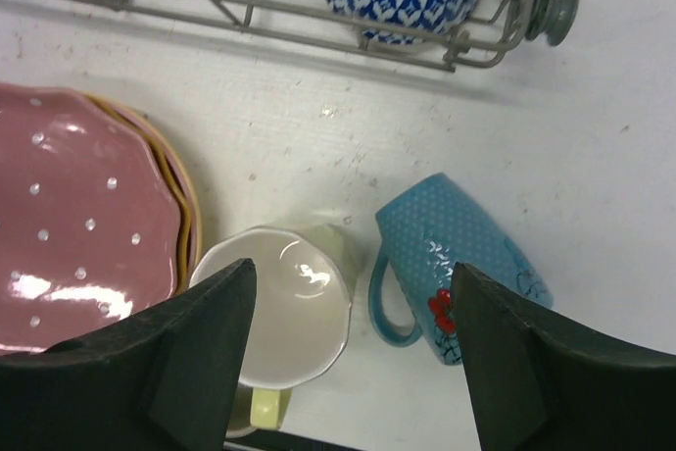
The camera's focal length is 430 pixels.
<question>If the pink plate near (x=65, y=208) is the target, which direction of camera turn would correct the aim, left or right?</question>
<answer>left</answer>
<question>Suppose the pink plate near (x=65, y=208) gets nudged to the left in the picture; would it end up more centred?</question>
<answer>no</answer>
